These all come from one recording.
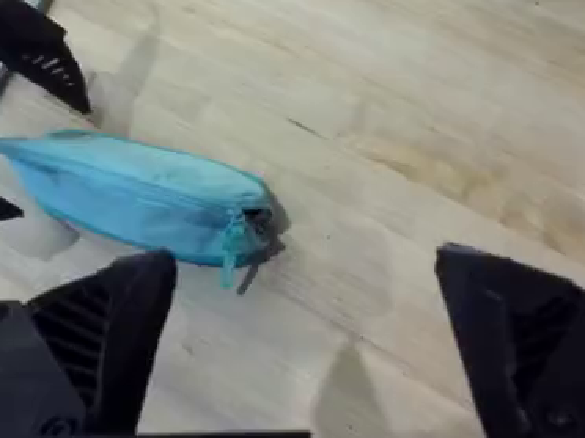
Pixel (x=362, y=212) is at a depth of 47 centimeters.
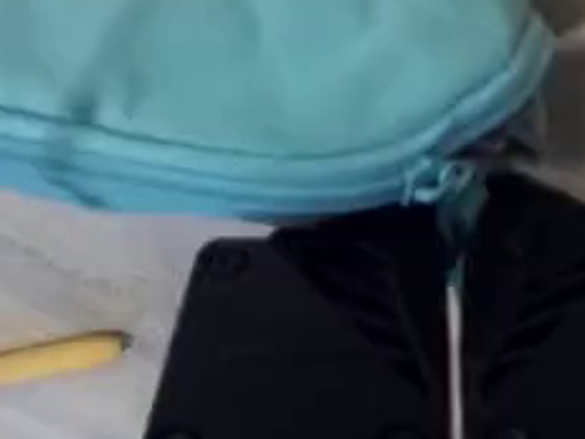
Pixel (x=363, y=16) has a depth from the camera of 19 centimeters.
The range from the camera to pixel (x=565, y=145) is 24 centimeters.
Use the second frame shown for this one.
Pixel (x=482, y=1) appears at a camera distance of 19 centimeters.
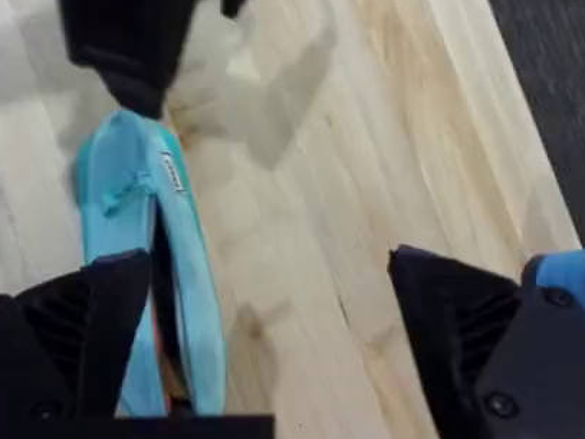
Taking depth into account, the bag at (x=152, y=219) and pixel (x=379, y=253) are 25 centimeters apart.
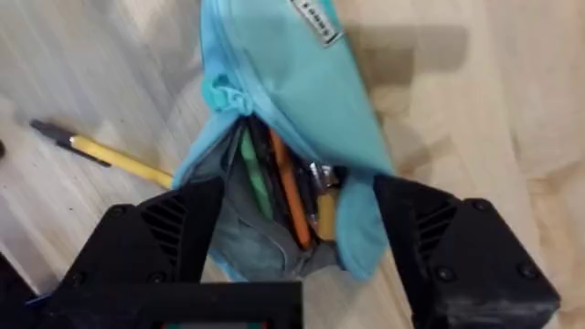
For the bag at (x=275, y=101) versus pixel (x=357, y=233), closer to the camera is the bag at (x=275, y=101).
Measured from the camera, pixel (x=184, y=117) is 26 centimeters away.
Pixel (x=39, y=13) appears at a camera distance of 24 centimeters.
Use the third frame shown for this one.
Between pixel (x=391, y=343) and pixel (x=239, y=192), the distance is 20 centimeters.
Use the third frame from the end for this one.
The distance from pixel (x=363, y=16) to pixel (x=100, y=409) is 20 centimeters.
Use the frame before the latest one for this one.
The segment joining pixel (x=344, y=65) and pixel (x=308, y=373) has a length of 29 centimeters.
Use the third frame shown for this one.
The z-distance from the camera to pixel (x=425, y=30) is 57 centimeters.
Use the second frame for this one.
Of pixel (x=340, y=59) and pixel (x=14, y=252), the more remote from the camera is pixel (x=14, y=252).
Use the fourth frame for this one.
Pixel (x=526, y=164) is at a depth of 27 centimeters.
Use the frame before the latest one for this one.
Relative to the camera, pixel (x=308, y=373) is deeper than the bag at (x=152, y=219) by 13 centimeters.
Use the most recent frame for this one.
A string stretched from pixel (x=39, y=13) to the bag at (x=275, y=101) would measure 19 centimeters.
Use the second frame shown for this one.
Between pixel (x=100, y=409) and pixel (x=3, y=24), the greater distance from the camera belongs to pixel (x=100, y=409).
